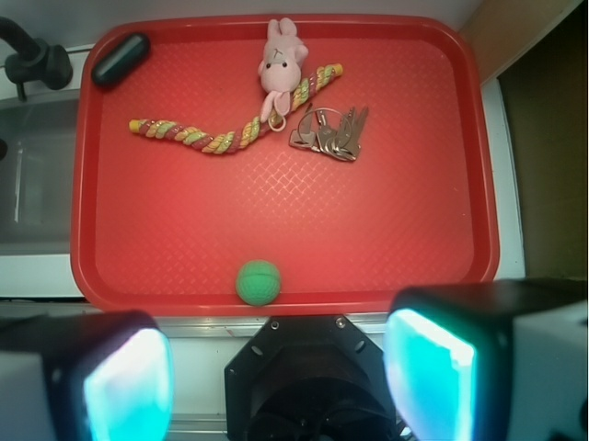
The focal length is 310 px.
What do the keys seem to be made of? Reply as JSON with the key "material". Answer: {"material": "metal"}
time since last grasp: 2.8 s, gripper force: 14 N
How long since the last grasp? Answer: 2.8 s
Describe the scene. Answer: A tray sits on a counter beside a sink, holding a plush toy, a twisted rope-like stick, a bunch of keys, a ball and a dark rounded object. Parts of a gripper with glowing lights are visible along the bottom of the view.
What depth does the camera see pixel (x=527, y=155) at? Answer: 28.7 centimetres
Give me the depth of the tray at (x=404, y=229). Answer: 29.2 centimetres
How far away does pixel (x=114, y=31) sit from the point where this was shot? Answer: 30.0 centimetres
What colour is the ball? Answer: Green
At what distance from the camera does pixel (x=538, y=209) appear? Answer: 27.8 centimetres
